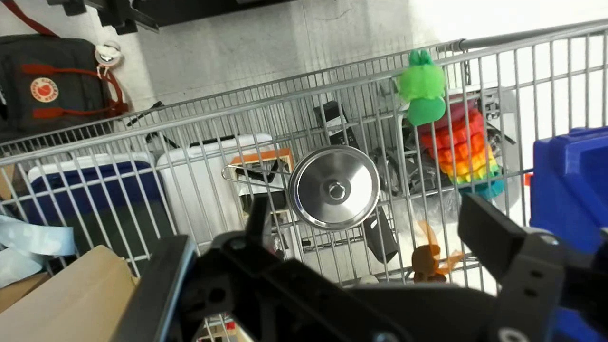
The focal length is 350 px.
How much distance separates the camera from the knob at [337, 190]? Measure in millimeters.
About 384 mm from the camera.
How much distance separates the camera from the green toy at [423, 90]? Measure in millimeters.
About 352 mm from the camera.
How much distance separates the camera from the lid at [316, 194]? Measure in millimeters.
About 385 mm from the camera.
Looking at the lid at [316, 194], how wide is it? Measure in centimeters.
Best guess: 10 cm.
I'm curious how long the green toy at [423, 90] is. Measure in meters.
0.08 m end to end.
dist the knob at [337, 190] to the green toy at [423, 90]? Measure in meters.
About 0.14 m.
